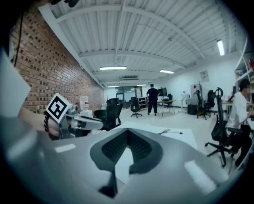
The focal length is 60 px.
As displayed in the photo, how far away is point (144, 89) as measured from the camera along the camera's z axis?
497.3 centimetres

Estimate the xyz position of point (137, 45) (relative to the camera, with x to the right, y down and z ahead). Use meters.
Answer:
(0.321, -1.888, 1.629)

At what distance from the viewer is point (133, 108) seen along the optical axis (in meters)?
3.093

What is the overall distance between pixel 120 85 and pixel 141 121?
3.228 metres

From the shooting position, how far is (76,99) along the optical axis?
147.6 centimetres

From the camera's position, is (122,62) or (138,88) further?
(138,88)

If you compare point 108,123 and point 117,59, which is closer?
point 108,123

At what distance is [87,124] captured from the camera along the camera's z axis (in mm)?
161

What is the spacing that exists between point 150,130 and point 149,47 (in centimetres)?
257.7

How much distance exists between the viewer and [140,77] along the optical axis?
4.678 metres

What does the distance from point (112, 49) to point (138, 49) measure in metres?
0.950

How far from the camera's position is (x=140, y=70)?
3661mm

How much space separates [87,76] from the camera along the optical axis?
88.61 inches

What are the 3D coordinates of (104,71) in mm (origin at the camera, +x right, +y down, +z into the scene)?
(-1388, -1710, 3260)

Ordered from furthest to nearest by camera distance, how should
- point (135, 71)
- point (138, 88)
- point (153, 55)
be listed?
point (138, 88) > point (135, 71) > point (153, 55)

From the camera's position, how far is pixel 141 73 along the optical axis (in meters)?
3.851

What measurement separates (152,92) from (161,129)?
252.9 cm

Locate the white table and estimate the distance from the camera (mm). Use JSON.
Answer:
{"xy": [178, 137], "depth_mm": 342}
